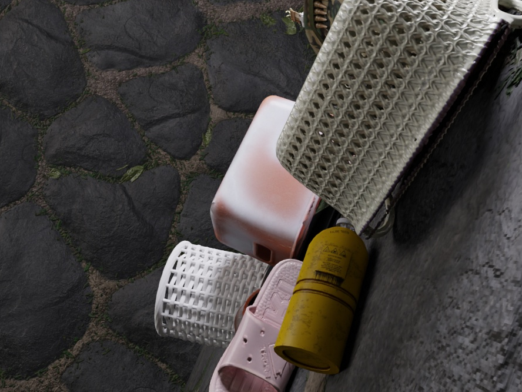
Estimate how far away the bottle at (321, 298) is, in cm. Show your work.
Endpoints: (343, 222), (304, 369)
Physical span ≈ 16.3 cm
Apparent span = √((343 - 304)² + (369 - 222)²) = 152 px
Focal length ≈ 540 px
Depth = focal length × physical span / apparent span = 540 × 16.3 / 152 = 57.9 cm
